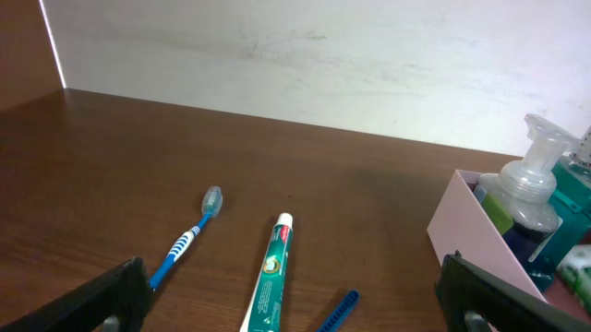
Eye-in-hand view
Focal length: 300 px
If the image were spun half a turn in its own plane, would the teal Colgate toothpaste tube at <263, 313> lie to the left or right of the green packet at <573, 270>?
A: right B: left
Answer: A
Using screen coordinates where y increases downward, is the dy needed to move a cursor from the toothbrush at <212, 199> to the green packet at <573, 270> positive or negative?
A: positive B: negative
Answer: A
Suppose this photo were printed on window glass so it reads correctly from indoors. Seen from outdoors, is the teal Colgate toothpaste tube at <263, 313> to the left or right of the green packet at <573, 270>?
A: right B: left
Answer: A
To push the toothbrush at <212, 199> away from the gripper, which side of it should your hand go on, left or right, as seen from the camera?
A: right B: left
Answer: A
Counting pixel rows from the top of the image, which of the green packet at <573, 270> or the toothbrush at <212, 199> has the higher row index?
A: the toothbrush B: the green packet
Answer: B
